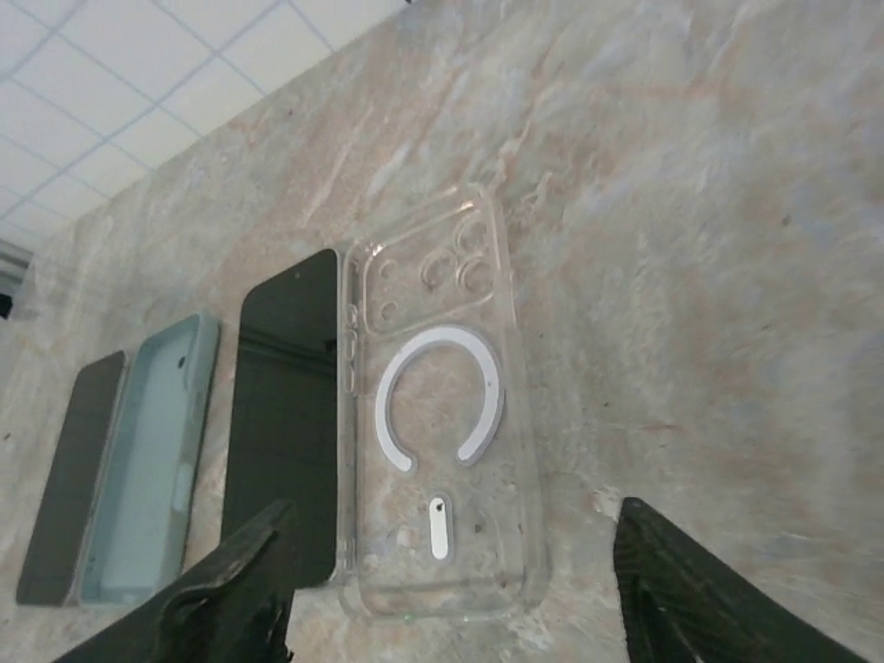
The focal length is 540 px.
* **jaw alignment to the phone seen at column 50, row 565:** 22.6 cm to the left, 17.6 cm down
* **the case seen at column 428, row 279 side-to-side offset relative to the gripper:** 1.2 cm to the left
* **fingertip advance needed to reach the case seen at column 428, row 279:** 14.1 cm
